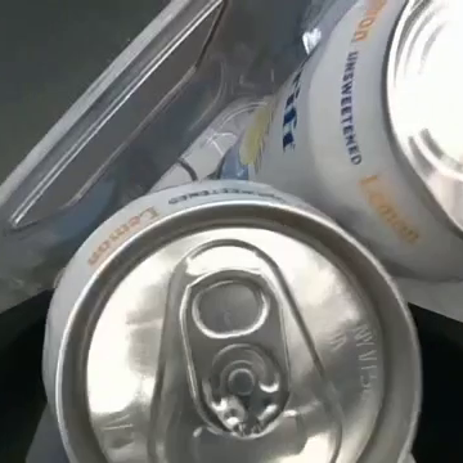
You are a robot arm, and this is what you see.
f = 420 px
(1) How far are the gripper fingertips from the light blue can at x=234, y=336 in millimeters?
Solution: 41 mm.
